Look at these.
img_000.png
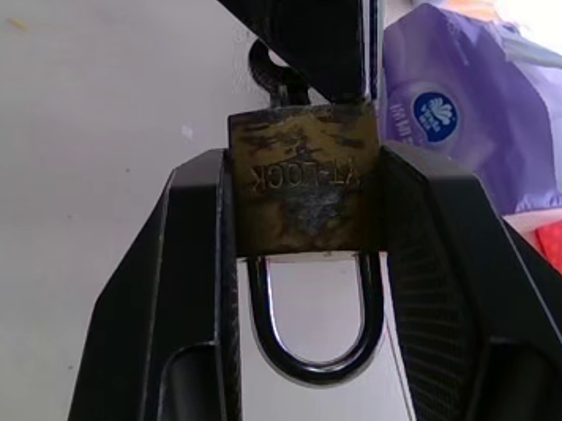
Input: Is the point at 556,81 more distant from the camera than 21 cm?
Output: yes
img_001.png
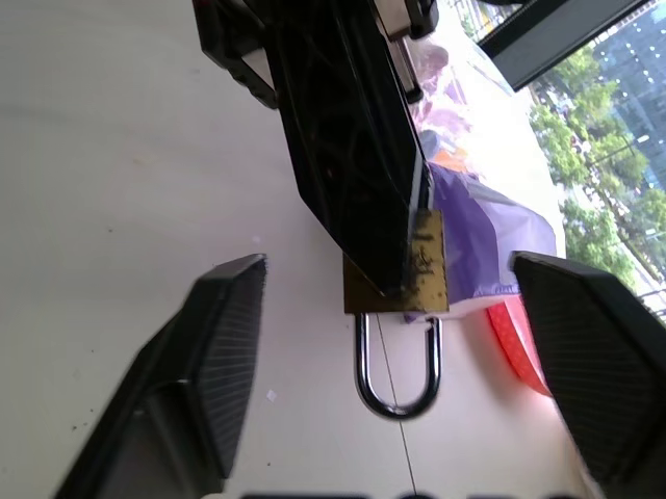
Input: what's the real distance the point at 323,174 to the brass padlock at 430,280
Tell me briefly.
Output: Estimated: 3.7 cm.
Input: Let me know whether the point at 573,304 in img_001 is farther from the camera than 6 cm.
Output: yes
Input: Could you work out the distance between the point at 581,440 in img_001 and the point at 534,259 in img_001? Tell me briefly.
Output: About 3.7 cm apart.
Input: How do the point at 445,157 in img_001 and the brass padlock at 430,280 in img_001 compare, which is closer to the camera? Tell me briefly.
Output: The brass padlock at 430,280 in img_001 sits closer.
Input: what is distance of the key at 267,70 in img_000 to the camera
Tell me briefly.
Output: Looks like 11.3 cm.
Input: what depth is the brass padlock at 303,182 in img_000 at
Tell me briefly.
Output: Around 9.7 cm.
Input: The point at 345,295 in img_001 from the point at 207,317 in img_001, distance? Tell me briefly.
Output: The distance is about 4.3 cm.
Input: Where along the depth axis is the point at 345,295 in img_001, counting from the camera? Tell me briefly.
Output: Depth: 10.5 cm.
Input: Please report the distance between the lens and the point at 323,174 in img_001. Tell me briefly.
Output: It's roughly 10.0 cm from the lens.
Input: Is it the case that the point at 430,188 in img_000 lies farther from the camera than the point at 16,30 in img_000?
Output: no
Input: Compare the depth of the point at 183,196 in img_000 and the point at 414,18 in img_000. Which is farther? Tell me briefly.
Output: The point at 414,18 in img_000, I'd say.
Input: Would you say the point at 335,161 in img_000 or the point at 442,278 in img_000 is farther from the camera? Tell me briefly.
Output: The point at 335,161 in img_000, it's more distant.
